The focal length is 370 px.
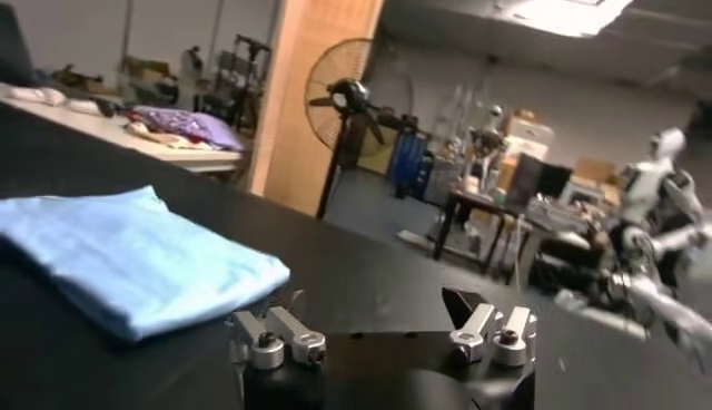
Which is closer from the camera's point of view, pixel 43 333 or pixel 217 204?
pixel 43 333

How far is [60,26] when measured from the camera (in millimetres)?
3039

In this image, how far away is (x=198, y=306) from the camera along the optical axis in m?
0.31

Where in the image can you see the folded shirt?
(128,262)

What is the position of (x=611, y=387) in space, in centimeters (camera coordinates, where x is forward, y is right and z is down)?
(47.5, 33.2, 23.0)

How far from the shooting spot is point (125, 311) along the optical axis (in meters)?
0.27

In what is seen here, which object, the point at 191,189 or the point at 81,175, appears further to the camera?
the point at 191,189

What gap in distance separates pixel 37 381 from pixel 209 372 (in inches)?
3.92

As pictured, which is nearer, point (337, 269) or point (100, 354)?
point (100, 354)

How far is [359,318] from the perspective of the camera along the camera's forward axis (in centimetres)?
42.6

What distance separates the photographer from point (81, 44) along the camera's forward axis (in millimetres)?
3198

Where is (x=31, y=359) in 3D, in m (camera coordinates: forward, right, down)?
(0.233, -0.209, 0.095)

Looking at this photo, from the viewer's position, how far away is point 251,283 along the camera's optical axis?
1.215ft

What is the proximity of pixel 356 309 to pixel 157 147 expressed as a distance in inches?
28.61

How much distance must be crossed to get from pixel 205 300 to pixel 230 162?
2.980 ft

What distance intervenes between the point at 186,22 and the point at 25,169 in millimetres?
4214

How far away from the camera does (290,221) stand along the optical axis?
2.180 feet

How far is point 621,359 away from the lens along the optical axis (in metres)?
0.57
